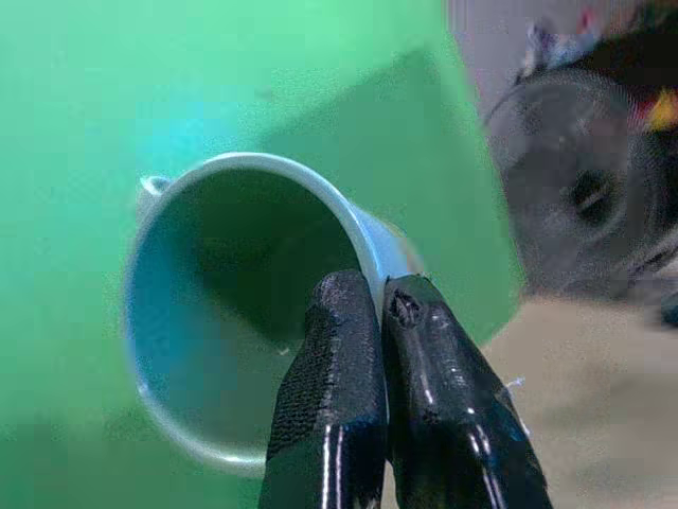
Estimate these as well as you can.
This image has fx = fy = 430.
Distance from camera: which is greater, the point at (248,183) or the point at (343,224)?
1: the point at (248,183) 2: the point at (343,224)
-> 1
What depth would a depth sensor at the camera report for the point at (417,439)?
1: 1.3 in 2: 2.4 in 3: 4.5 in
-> 2
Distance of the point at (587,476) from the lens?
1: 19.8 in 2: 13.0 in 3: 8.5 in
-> 2
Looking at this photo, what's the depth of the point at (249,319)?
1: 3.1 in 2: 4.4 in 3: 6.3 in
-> 3
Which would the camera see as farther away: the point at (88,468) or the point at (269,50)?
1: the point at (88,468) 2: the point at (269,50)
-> 2
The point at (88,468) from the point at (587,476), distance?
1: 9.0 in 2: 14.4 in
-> 2
